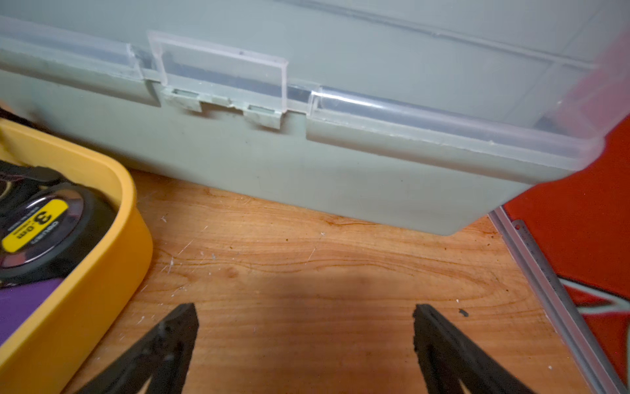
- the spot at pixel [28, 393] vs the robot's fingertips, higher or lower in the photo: lower
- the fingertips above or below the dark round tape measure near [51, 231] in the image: below
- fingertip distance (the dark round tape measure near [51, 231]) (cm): 17
